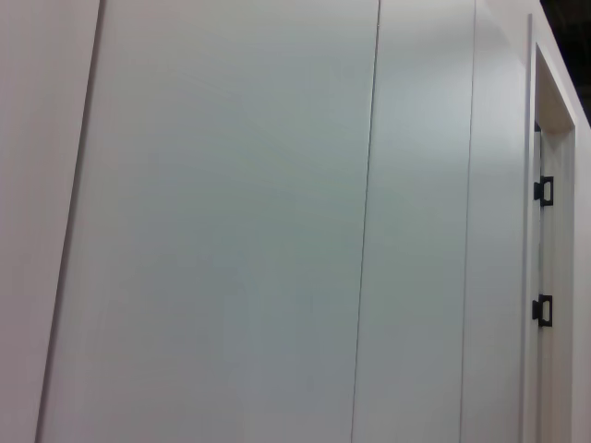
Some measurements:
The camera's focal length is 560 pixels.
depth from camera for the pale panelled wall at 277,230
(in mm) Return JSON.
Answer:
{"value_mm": 520}
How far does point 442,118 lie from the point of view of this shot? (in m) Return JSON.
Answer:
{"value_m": 0.889}
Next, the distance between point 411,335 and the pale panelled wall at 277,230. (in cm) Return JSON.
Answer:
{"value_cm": 37.2}
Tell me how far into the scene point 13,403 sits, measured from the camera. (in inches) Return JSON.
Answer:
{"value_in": 12.6}
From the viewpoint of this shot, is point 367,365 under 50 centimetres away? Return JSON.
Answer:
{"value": false}
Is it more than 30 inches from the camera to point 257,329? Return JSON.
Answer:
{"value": false}
